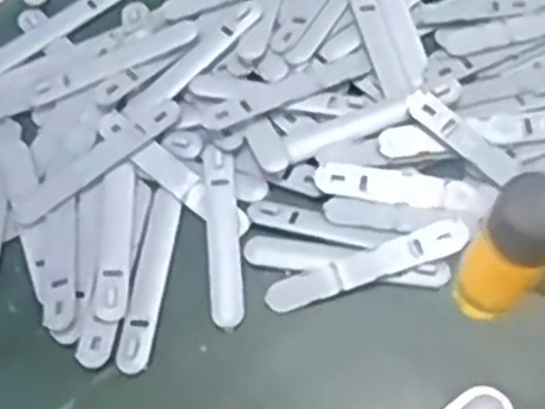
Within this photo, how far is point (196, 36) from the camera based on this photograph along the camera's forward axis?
0.439 meters

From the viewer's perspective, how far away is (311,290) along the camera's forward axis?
38.0 cm

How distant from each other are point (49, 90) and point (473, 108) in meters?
0.216

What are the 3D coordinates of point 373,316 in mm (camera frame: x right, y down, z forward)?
(46, 51, 372)

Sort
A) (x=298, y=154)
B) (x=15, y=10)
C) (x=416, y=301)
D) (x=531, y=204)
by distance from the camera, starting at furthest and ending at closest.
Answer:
(x=15, y=10)
(x=298, y=154)
(x=416, y=301)
(x=531, y=204)

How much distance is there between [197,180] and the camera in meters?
0.411

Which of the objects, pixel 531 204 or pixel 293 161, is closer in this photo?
pixel 531 204

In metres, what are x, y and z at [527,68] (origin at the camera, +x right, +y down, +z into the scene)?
(0.130, -0.069, 0.420)

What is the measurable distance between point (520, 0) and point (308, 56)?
0.386 ft

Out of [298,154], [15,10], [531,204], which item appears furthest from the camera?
[15,10]

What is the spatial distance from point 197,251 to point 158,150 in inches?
2.29

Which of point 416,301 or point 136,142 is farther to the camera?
point 136,142

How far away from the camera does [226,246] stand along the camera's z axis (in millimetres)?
397

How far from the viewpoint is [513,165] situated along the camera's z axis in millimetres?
390

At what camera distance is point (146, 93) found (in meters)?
0.431

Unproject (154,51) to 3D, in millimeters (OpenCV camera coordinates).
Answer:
(-61, -79, 438)

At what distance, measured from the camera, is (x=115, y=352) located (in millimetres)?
377

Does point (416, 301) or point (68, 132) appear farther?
point (68, 132)

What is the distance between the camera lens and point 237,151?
0.412 metres

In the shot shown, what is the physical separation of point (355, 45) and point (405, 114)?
0.172 ft

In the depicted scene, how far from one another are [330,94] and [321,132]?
0.071 feet

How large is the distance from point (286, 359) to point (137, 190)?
114 millimetres

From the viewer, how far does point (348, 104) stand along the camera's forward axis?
41.7cm
